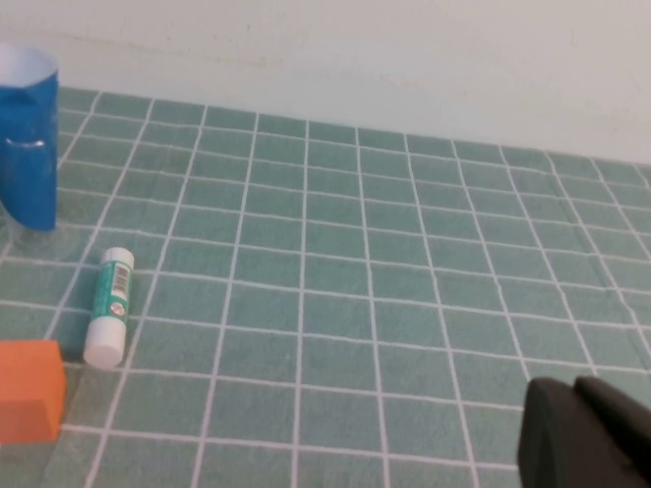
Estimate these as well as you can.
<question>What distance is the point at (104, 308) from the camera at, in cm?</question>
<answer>34 cm</answer>
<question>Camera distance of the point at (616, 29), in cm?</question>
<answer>53 cm</answer>
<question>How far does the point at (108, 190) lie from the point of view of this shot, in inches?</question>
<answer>17 in</answer>
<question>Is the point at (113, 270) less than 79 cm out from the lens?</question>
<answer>Yes</answer>
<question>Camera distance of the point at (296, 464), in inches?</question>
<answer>12 in</answer>
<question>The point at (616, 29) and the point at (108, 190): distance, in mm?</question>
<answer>440 mm</answer>
